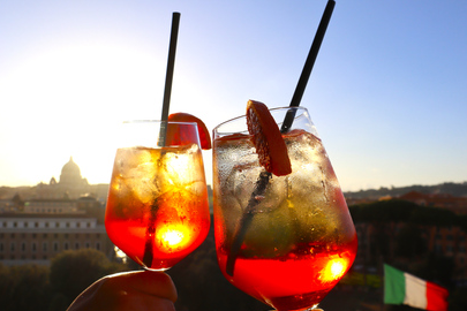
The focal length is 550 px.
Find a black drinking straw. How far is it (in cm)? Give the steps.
Location: (163, 133)
Edge pixels: (147, 264), (176, 13)
Span in pixels = √((176 − 147)² + (264 − 13)²) = 253 px
Physical span ≈ 19.4 cm
Depth = focal length × physical span ÷ span in pixels = 550 × 19.4 ÷ 253 = 42.2 cm
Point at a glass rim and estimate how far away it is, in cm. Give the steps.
Location: (271, 110)
Edge pixels: (212, 130), (306, 107)
Span in pixels = √((306 − 212)² + (130 − 107)²) = 97 px
Physical span ≈ 6.2 cm
Depth = focal length × physical span ÷ span in pixels = 550 × 6.2 ÷ 97 = 35.2 cm
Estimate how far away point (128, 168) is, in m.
0.434
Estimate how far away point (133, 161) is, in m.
0.434
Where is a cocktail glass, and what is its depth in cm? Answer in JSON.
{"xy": [280, 218], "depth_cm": 32.6}
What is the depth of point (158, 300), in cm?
39.4
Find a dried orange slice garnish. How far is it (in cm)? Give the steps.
Location: (268, 139)
Edge pixels: (250, 100), (283, 174)
Span in pixels = √((283 − 250)² + (174 − 100)²) = 81 px
Physical span ≈ 4.7 cm
Depth = focal length × physical span ÷ span in pixels = 550 × 4.7 ÷ 81 = 31.9 cm
